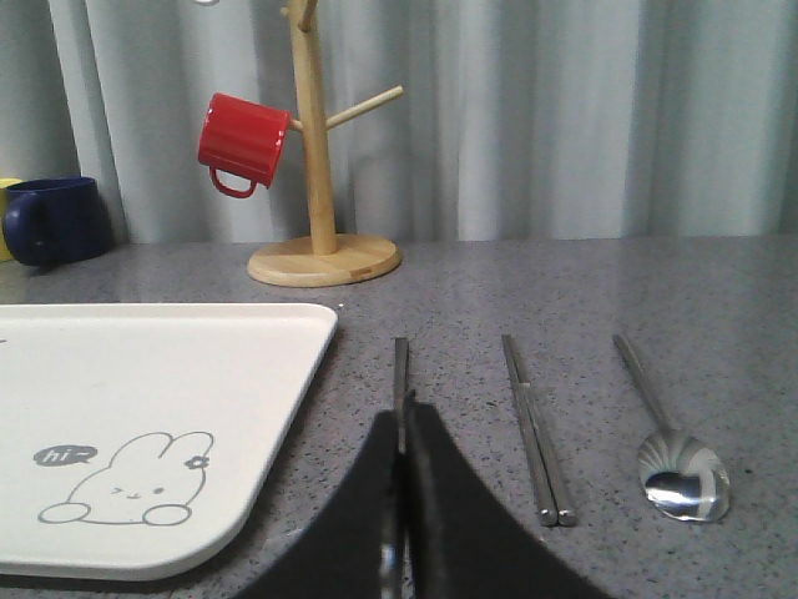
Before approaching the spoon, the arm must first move 12.6 centimetres to the right and 10.8 centimetres down.
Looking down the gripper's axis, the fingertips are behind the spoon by 13.5 centimetres.
